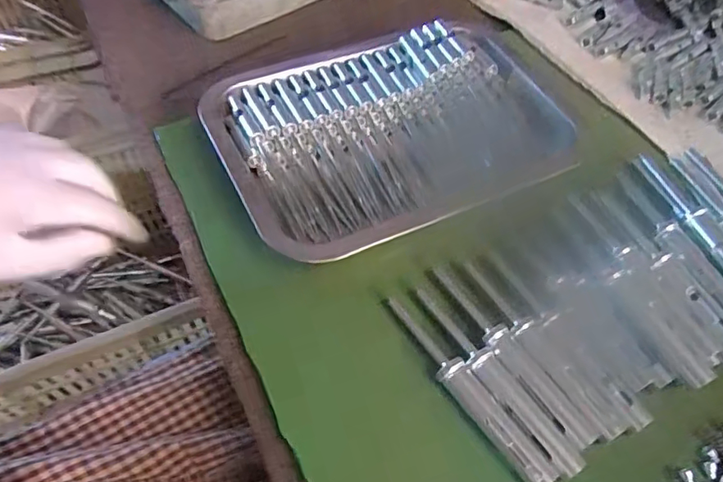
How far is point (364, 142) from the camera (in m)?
0.389
